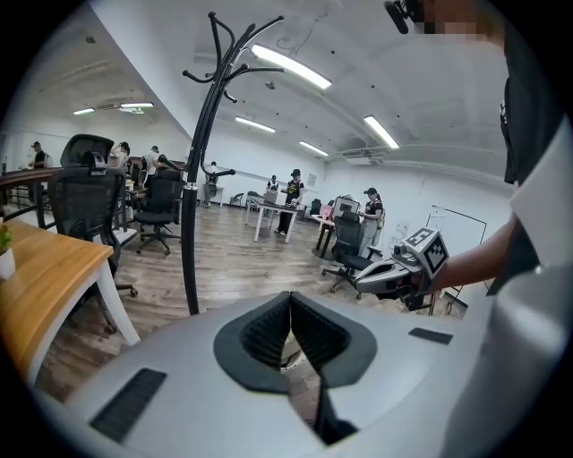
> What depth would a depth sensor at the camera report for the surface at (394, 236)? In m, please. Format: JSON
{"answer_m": 3.21}
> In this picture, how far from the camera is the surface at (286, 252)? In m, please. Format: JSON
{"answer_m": 2.45}
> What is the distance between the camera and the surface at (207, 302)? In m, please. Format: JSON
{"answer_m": 0.99}
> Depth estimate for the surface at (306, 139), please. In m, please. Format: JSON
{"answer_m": 4.66}
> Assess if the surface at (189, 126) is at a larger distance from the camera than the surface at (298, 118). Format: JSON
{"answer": false}
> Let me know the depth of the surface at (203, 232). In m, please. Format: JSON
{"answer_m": 2.30}
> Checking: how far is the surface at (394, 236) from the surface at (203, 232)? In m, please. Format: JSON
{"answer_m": 4.68}
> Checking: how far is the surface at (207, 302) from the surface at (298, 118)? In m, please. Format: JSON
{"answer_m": 4.80}
